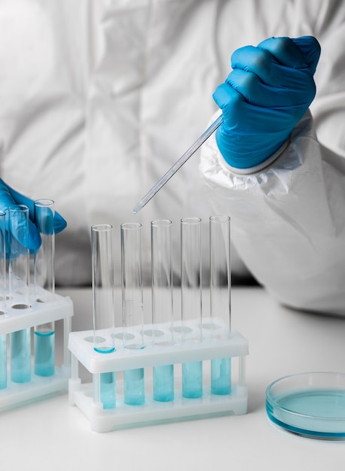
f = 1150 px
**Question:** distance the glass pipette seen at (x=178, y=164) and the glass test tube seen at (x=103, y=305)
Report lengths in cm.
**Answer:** 13.3 cm

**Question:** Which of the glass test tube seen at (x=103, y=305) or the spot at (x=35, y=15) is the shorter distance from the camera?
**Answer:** the glass test tube seen at (x=103, y=305)

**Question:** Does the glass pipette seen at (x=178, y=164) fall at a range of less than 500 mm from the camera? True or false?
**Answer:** false

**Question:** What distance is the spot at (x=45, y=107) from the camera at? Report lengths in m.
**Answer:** 1.248 m

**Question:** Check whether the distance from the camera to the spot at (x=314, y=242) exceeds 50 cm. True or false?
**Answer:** true

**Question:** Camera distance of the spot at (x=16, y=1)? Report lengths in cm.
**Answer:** 125.2 cm

